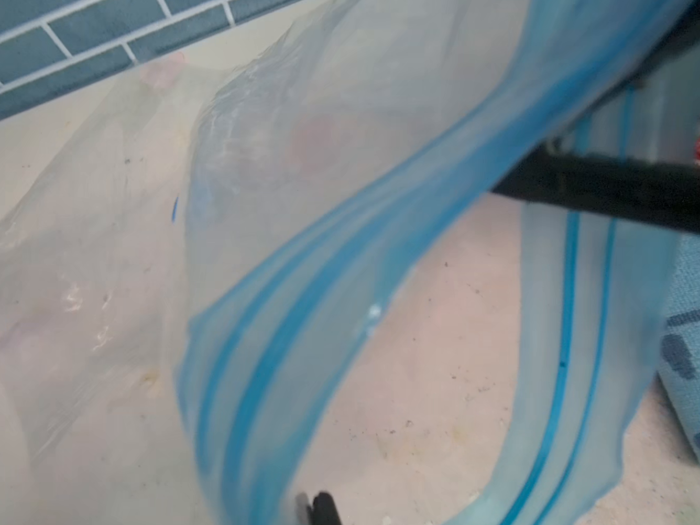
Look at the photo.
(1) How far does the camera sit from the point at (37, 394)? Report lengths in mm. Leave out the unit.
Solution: 239
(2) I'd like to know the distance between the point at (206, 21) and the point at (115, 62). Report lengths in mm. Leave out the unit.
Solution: 109
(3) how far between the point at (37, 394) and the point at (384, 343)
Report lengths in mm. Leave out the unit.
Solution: 265
